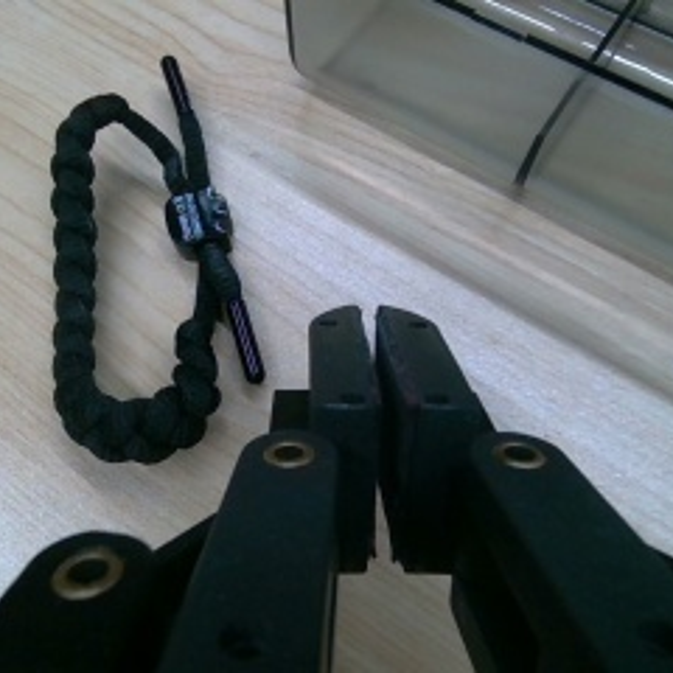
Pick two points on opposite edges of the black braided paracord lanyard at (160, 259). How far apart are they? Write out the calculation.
True span: about 3.6 cm
Opposite edges: (58, 282), (228, 245)
Apparent span = sqrt((228 - 58)^2 + (282 - 245)^2) = 174 px
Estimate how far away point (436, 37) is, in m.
0.162
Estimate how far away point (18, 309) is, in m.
0.135
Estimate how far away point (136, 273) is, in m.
0.138
